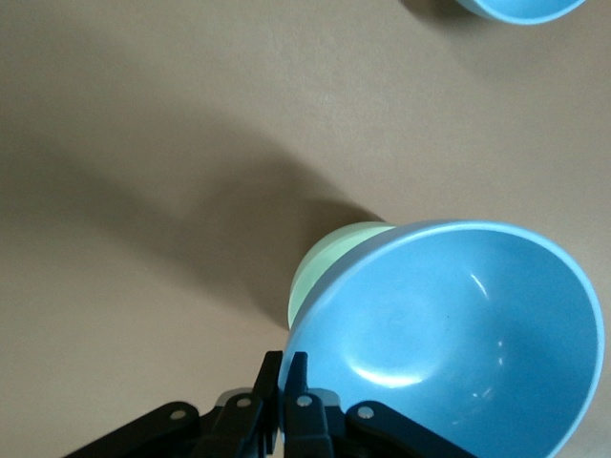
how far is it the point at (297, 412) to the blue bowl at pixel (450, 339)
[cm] approx. 10.5 centimetres
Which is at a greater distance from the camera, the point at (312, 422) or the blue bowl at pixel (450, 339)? the blue bowl at pixel (450, 339)
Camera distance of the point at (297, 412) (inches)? approx. 4.4 inches
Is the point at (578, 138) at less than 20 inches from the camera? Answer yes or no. yes
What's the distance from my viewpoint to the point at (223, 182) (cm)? approx. 28.3 centimetres
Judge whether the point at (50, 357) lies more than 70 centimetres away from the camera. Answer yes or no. no
